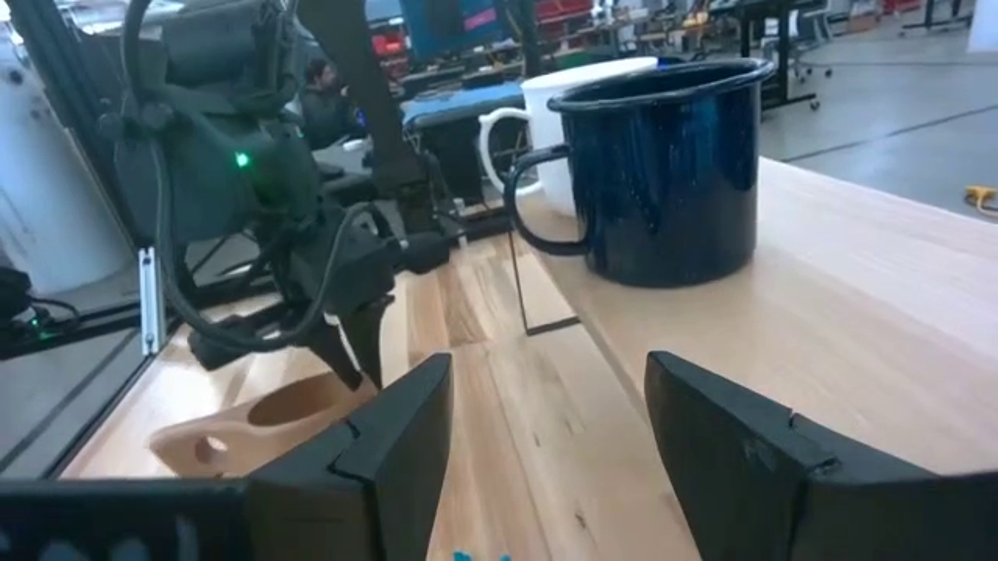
the white mug at column 559, row 195/the navy mug at column 660, row 148 farther from lens ... white mug
the navy mug at column 660, row 148 physical width (cm) ... 10.7
spatial distance the white mug at column 559, row 195 to the navy mug at column 660, row 148 (cm) ... 13.5
